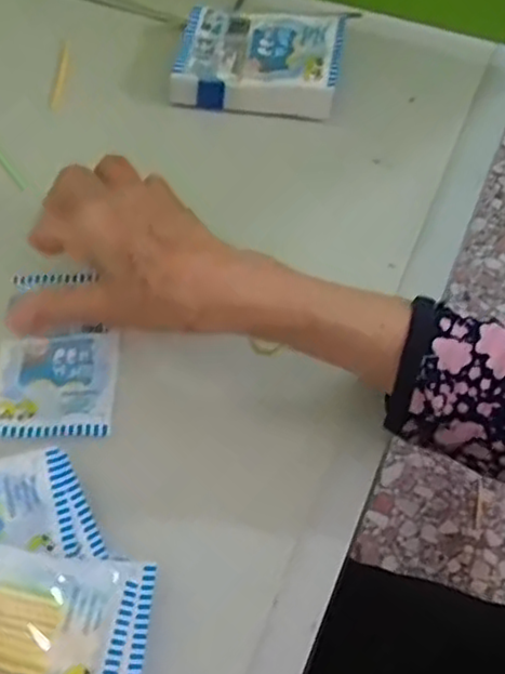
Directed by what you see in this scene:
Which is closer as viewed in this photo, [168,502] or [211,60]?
[168,502]

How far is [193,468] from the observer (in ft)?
1.294

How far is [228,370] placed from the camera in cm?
41.2

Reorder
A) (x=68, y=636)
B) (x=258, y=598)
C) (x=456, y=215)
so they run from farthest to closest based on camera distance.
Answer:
(x=456, y=215) > (x=258, y=598) > (x=68, y=636)

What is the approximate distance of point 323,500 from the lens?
1.245ft

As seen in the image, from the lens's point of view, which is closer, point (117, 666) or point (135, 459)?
point (117, 666)

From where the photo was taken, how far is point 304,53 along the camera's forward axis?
0.493 meters

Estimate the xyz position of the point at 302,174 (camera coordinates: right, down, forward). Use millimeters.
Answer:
(32, -104, 488)

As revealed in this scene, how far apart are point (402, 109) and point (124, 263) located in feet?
0.816

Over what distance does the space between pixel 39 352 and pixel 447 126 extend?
29.8 centimetres

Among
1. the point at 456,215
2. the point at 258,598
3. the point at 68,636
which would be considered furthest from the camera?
the point at 456,215

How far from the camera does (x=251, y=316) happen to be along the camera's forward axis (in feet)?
1.121

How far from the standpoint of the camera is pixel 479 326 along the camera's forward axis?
34.5 cm

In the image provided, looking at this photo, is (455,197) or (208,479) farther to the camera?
(455,197)

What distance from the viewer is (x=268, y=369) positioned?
1.346 feet

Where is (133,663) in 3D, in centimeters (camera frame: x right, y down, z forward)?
(-5.3, 14.7, 33.3)

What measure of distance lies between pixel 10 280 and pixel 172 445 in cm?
14.5

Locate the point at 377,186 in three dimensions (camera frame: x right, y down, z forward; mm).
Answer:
(81, -96, 483)

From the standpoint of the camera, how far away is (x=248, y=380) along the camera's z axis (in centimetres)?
41.1

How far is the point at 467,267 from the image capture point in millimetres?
1036

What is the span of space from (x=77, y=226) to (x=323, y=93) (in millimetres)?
197

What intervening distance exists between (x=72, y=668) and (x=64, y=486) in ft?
0.290

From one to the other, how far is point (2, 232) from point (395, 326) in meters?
0.262
